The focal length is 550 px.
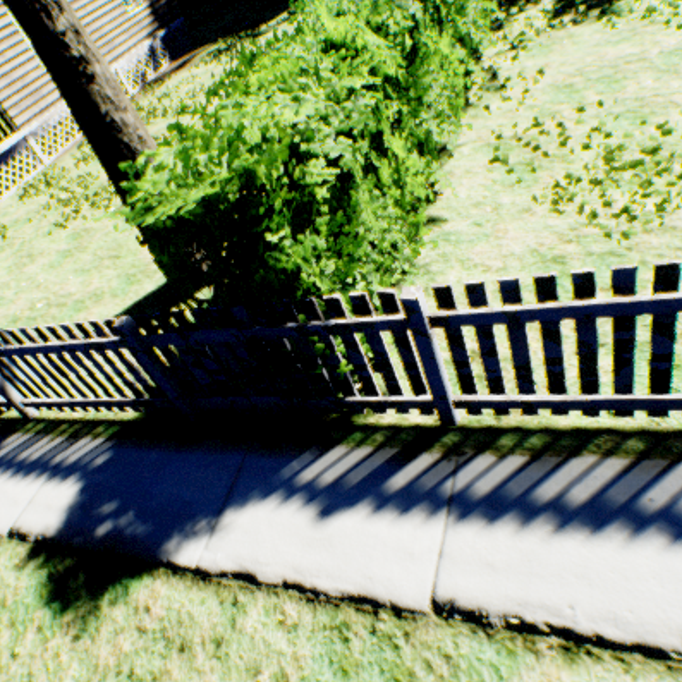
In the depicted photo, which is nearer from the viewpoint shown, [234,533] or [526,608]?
[526,608]

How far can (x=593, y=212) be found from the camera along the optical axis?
5.57 meters

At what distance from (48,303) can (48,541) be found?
526 cm

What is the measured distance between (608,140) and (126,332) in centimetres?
571

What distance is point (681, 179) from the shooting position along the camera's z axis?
220 inches

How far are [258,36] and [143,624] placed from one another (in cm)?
2002

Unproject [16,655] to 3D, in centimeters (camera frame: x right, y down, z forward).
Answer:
(-242, 234, 381)

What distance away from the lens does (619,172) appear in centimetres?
598

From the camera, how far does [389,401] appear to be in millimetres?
4273

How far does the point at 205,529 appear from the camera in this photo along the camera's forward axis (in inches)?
163

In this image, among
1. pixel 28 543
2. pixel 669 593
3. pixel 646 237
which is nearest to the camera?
pixel 669 593

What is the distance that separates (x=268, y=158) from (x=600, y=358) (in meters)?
2.86

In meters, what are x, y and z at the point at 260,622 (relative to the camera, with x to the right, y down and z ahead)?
(-0.53, 1.83, 3.42)

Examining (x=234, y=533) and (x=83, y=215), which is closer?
(x=234, y=533)

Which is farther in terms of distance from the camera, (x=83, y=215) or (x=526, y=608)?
(x=83, y=215)

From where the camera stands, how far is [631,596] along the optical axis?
291cm

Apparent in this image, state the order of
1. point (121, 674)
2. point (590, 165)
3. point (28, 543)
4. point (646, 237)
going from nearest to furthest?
point (121, 674) < point (28, 543) < point (646, 237) < point (590, 165)

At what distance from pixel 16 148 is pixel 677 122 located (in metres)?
16.3

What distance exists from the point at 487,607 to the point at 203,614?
1873 millimetres

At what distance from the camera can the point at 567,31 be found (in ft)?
31.4

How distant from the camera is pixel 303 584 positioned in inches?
139

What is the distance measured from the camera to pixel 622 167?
6.01 meters

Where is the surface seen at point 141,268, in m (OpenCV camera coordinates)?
(-3.12, -1.09, 8.48)
